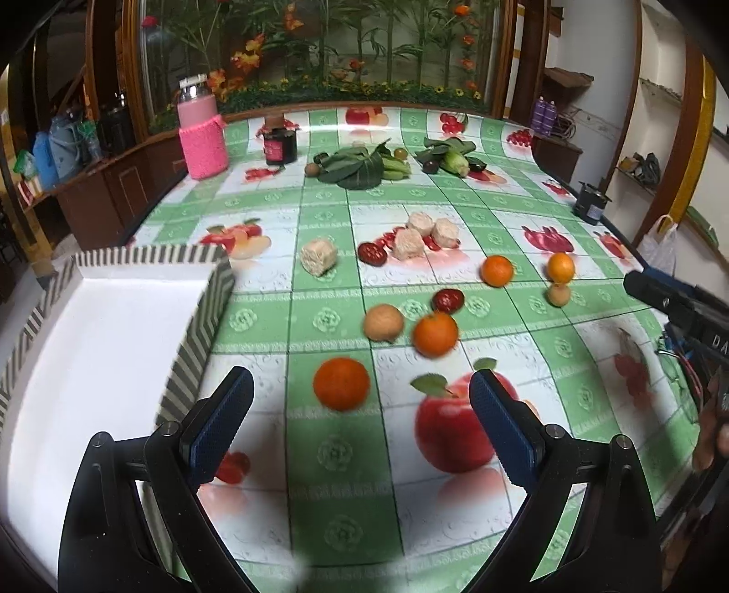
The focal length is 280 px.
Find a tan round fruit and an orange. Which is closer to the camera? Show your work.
Tan round fruit: at (383, 324), depth: about 18.4 cm
Orange: at (340, 386), depth: about 14.7 cm
Comparison: 14.7 < 18.4
Closer to the camera: orange
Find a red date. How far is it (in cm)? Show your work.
Position in the image: (370, 254)
Edge pixels: (357, 248), (386, 259)
Size in the image = sqrt((386 - 357)^2 + (259 - 248)^2) = 31 px
Actual size: about 2.8 cm
Depth = focal length * actual size / size in the image = 280 * 2.8 / 31 = 25.3 cm
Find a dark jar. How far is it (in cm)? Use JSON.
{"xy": [279, 141], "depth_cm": 39.8}
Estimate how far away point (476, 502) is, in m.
0.12
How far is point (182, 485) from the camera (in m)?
0.04
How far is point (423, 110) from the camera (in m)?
0.50
